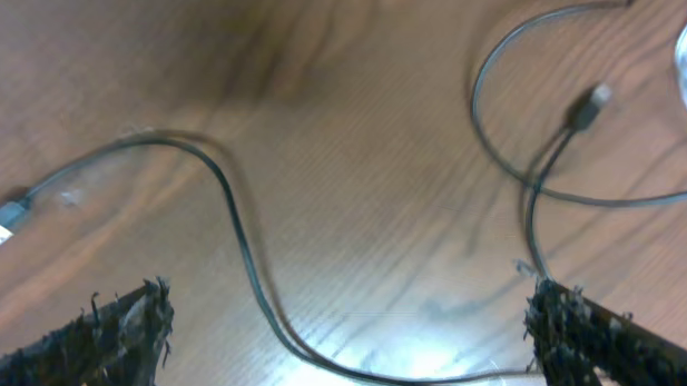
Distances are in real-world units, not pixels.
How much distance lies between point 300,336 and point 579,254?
0.222 m

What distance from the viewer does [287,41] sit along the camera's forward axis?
0.867ft

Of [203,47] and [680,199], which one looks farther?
[680,199]

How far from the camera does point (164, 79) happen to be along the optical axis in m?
0.256

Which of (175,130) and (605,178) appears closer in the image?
(175,130)

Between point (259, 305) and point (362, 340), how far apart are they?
0.079 meters

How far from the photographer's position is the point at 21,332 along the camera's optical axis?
24.5cm

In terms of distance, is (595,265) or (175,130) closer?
(175,130)

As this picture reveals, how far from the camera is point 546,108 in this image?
10.99 inches

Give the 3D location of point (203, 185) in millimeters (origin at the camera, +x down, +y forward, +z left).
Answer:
(-6, 257, 100)

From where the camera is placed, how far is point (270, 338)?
0.258 metres

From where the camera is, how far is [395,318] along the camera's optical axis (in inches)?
10.47

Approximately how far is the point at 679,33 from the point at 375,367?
357mm

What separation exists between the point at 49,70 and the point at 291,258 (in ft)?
0.709

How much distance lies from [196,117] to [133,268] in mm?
116

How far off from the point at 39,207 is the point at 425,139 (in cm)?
27.8

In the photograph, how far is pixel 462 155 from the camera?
0.273 metres

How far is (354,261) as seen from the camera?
264 millimetres

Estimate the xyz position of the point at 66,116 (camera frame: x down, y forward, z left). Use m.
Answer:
(-0.054, 0.250, 0.195)

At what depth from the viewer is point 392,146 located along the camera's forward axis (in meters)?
0.269

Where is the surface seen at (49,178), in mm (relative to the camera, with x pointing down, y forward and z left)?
(-10, 247, 204)
